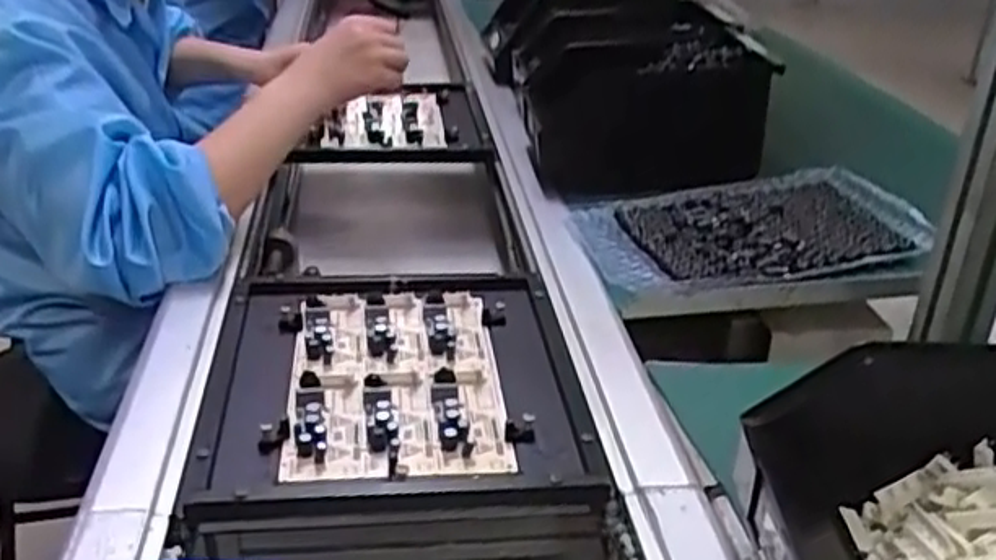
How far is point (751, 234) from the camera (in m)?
0.721
